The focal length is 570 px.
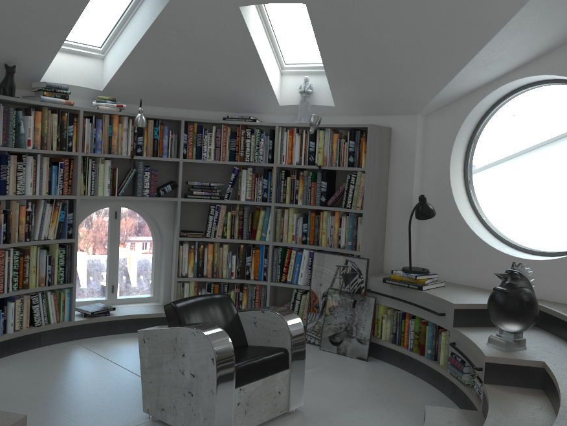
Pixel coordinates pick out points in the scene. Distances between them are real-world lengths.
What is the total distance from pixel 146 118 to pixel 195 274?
158cm

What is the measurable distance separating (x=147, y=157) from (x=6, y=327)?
186 cm

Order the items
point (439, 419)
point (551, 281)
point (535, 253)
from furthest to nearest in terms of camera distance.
point (535, 253) → point (551, 281) → point (439, 419)

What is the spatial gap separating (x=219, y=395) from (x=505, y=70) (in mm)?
3333

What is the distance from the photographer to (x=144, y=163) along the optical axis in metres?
5.69

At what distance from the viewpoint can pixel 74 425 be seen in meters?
3.53

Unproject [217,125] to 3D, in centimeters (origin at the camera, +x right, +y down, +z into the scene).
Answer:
(-67, -89, 585)

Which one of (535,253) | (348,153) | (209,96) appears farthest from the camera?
(209,96)

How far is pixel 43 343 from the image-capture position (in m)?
4.95

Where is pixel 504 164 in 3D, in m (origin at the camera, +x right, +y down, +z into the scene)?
(9.32, -2.05, 23.93)

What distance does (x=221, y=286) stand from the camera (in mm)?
5702

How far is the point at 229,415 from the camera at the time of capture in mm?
3334

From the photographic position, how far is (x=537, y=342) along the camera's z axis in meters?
3.90

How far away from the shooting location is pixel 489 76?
4.62 meters

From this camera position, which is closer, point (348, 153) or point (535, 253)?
point (535, 253)

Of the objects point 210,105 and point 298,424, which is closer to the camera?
point 298,424

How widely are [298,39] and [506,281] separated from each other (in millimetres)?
16823

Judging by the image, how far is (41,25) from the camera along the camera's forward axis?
4.31m

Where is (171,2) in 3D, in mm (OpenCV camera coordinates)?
(-898, -1692, 4581)

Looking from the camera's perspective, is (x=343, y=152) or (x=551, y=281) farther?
(x=343, y=152)

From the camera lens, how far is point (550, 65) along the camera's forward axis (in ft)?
14.5

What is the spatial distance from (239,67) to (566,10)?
2.76 m

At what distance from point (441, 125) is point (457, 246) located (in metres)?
1.09
